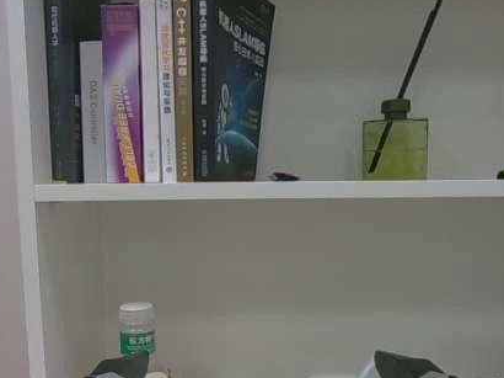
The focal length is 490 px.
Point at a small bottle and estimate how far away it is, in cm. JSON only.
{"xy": [139, 321], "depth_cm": 56.2}
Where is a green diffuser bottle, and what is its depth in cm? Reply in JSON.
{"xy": [396, 159], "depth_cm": 69.2}
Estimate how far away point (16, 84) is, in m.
0.502
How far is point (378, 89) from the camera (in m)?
0.740
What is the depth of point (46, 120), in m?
0.553
